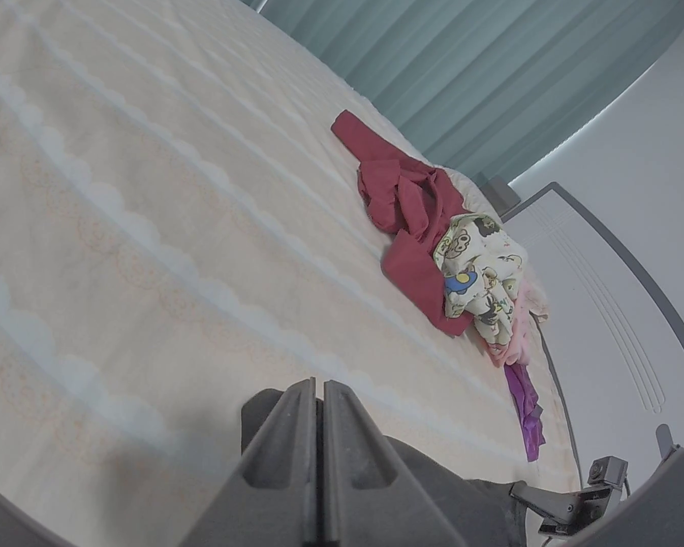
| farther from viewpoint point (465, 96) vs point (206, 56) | Point (465, 96). |
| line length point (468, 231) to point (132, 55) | 17.7 inches. |
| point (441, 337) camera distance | 11.8 inches. |
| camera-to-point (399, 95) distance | 49.0 inches. |
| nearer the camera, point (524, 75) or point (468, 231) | Point (468, 231). |
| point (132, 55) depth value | 6.5 inches. |
